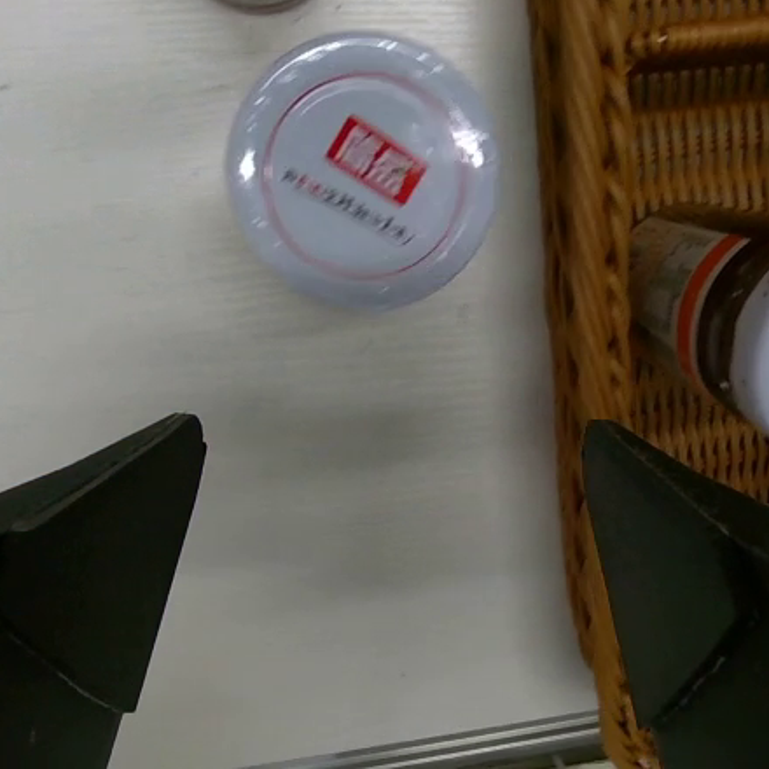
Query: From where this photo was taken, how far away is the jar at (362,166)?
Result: 0.151 m
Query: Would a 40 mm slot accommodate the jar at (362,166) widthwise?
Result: no
